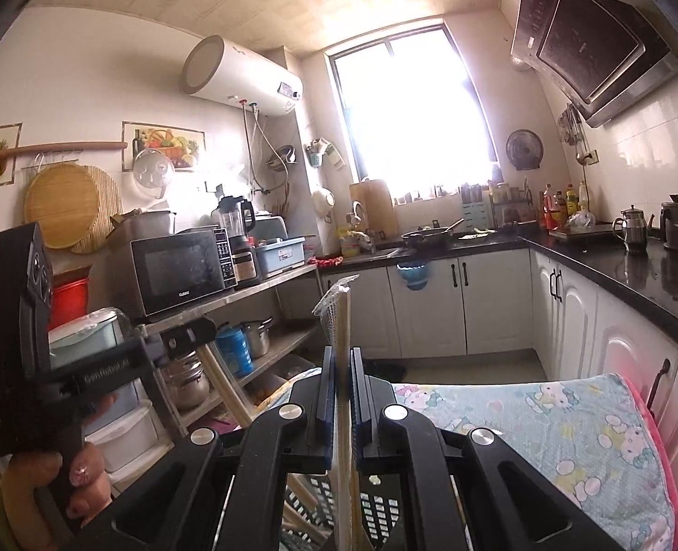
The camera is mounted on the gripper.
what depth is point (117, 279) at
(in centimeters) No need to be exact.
83 centimeters
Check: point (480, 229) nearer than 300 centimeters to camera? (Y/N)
Y
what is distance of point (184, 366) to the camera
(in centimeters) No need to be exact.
86 centimeters
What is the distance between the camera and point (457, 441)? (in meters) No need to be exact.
0.07 meters
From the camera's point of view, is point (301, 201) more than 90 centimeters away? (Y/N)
Y
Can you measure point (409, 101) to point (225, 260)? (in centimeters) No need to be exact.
190 centimeters
